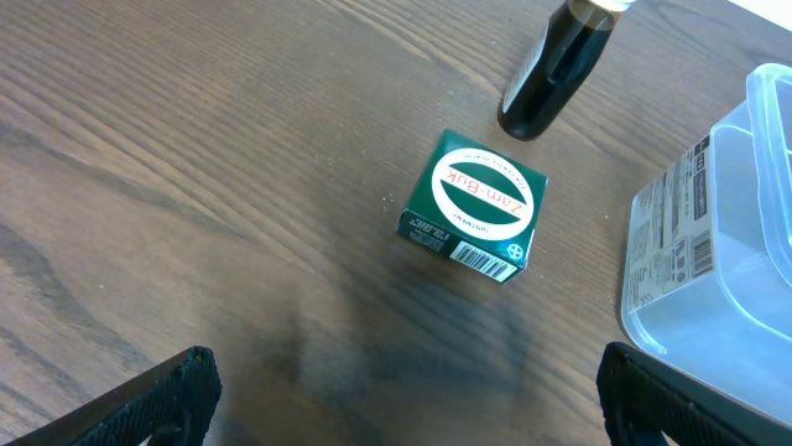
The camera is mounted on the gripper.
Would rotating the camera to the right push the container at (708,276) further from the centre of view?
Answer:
no
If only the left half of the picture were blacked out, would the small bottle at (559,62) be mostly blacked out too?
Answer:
no
